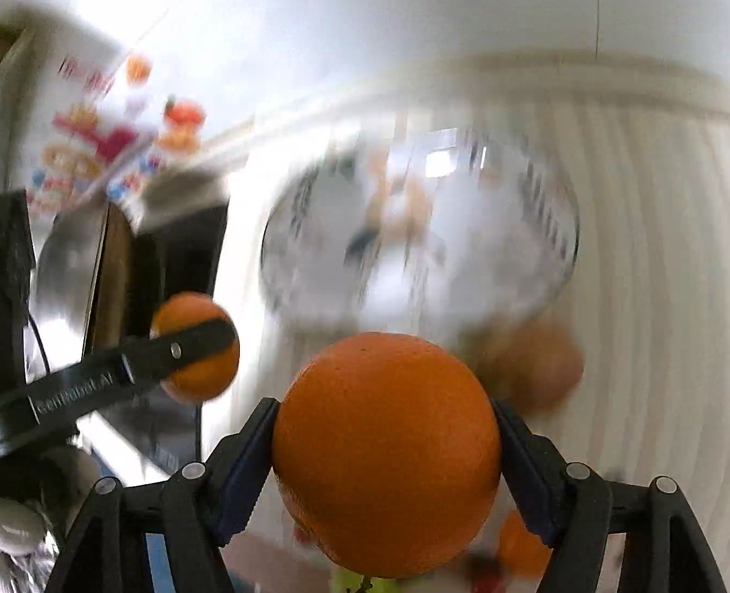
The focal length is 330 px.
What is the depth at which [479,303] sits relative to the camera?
246 millimetres

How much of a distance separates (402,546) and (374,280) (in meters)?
0.236

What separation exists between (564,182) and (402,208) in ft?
0.487

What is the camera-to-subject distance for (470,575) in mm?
203

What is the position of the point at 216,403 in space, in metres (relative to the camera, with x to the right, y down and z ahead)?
(-0.187, 0.130, 0.375)

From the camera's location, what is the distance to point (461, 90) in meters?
0.259

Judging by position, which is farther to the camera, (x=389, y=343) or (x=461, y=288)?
(x=461, y=288)

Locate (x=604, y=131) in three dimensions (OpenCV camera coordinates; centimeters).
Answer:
(21.8, -15.9, 22.4)

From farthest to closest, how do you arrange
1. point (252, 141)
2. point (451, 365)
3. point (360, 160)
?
1. point (252, 141)
2. point (360, 160)
3. point (451, 365)

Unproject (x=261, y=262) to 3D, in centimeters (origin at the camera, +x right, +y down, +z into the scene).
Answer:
(-10.8, -3.6, 34.0)

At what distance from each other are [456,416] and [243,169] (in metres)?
0.445

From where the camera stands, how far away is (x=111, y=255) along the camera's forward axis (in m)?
0.297

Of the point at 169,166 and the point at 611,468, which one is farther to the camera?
the point at 169,166

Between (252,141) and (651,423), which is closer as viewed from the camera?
(651,423)

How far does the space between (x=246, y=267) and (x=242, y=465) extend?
34.2cm

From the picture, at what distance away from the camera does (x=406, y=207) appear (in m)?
0.294

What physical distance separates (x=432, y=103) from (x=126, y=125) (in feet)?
1.242

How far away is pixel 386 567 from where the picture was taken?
7.6 cm

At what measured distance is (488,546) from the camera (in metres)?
0.205

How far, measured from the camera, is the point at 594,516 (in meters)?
0.046

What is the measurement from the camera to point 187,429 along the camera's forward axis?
0.390 meters

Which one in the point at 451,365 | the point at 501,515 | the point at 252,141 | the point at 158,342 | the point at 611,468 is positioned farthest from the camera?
the point at 252,141

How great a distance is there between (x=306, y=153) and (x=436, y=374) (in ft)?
1.184
